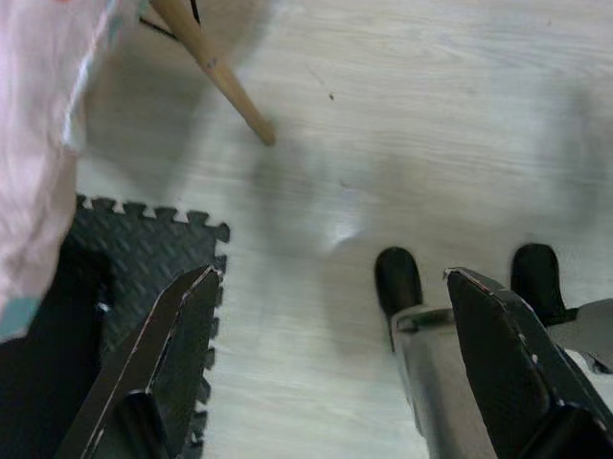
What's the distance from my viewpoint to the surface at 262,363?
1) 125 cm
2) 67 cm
2
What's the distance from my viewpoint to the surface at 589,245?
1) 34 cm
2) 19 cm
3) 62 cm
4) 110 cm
3
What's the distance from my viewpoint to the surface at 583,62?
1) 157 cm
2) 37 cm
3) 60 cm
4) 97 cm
3
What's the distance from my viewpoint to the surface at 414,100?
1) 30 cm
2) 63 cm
2
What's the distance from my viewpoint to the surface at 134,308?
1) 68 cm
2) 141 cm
1
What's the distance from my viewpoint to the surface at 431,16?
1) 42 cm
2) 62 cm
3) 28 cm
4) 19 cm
2
